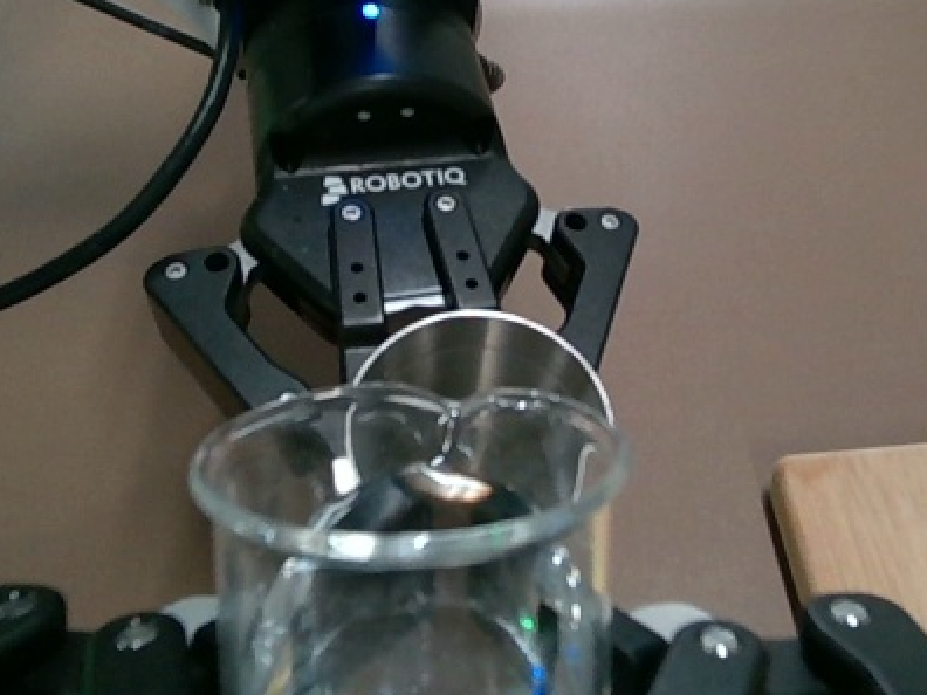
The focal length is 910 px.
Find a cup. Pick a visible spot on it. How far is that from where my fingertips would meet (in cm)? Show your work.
Where the fingertips would meet: at (454, 553), depth ≈ 16.4 cm
Cup: at (417, 618), depth ≈ 10.8 cm
Ahead = object depth - fingertip depth = 10.8 - 16.4 = -5.6 cm
Right of the fingertips ≈ -0.1 cm
Down from the fingertips ≈ -1.3 cm
Total distance = √(ahead² + right² + down²) = √((-5.6)² + (-0.1)² + (-1.3)²) = 5.7 cm
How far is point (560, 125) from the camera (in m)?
0.435
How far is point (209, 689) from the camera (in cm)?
10.7
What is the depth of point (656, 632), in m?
0.115
